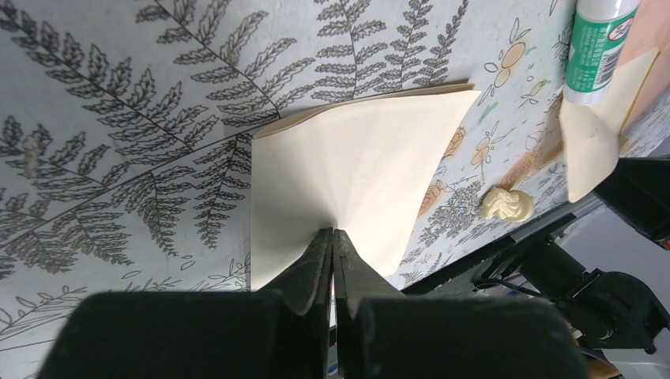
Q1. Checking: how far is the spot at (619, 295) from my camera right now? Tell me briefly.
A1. About 381 mm.

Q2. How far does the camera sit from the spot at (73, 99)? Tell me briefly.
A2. Maybe 65 mm.

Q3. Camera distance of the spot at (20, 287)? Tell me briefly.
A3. Roughly 86 mm from the viewpoint.

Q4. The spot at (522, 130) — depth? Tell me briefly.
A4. Close to 197 mm.

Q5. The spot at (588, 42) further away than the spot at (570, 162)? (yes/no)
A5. No.

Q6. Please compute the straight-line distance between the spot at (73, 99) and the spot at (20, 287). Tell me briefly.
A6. They're about 56 mm apart.

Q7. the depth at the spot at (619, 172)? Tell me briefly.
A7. I'd say 292 mm.

